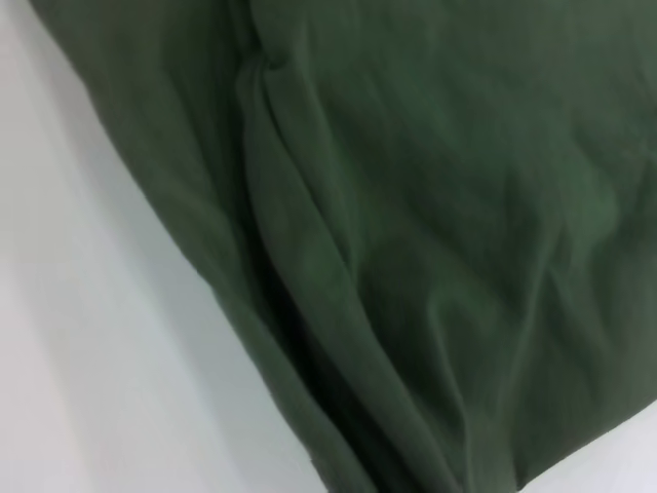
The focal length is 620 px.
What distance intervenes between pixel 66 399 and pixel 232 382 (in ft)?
0.174

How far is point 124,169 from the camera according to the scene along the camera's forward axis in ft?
0.686

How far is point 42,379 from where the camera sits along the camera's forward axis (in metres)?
0.192

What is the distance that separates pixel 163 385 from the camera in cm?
20.8

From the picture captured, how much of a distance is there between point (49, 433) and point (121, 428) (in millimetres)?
21

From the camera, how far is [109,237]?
0.671ft

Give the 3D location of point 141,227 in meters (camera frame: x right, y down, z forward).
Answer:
(-0.060, -0.008, 0.209)

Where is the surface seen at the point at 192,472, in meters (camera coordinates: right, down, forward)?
(-0.043, 0.074, 0.208)

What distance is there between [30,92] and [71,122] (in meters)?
0.015

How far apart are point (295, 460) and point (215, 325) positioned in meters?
0.057

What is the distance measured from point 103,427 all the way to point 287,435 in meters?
0.064

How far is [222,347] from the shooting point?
0.218 metres

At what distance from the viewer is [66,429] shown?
0.194m

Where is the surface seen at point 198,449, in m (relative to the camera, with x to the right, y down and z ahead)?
(-0.041, 0.066, 0.210)

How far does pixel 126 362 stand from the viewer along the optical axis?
20.3 cm

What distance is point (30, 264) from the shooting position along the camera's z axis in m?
0.194

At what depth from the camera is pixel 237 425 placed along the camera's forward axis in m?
0.217

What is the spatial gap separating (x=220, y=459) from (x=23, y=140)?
0.121m
